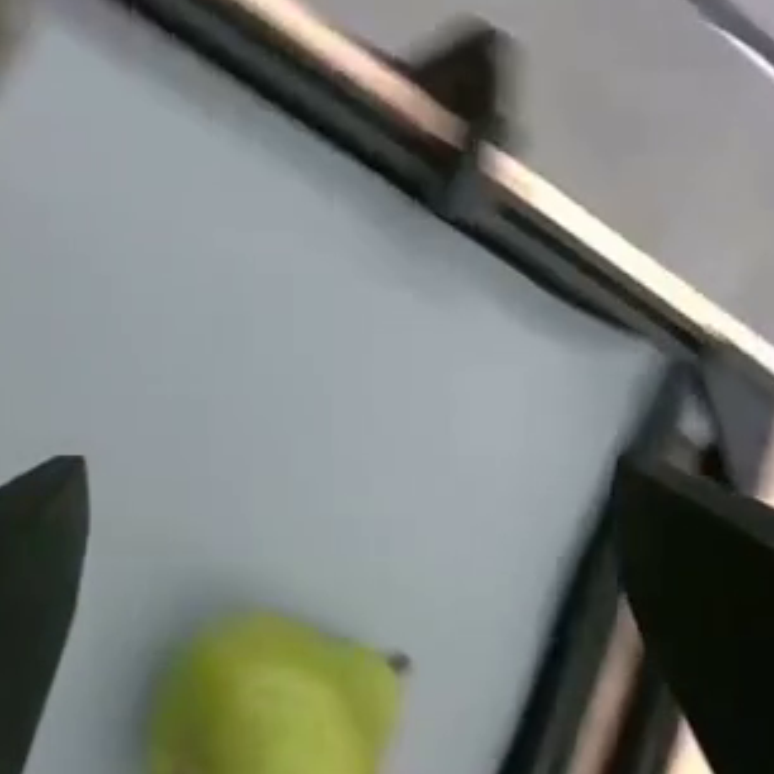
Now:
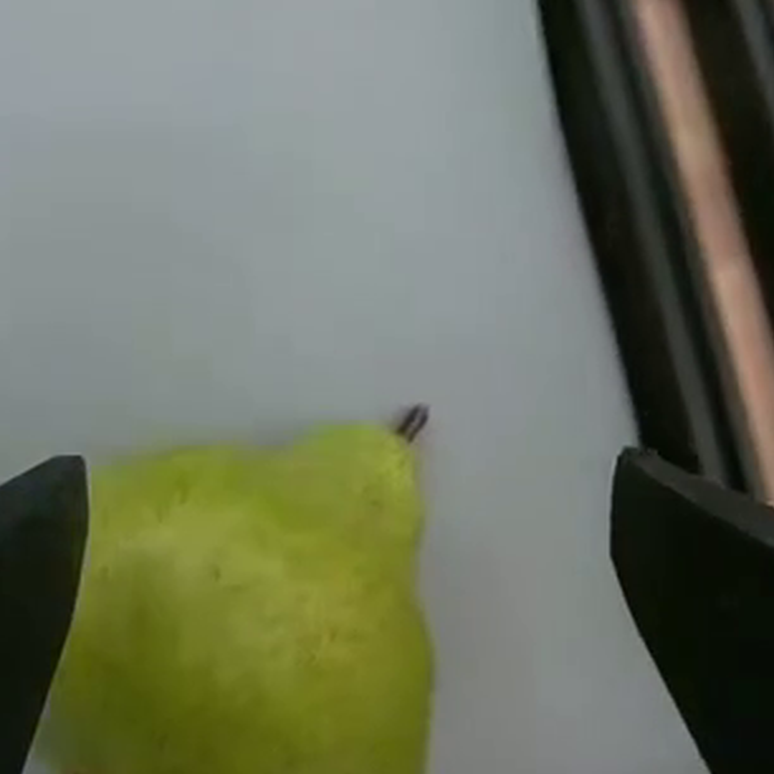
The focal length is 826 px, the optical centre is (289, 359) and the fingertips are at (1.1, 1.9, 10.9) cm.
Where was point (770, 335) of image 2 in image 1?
[610, 746]
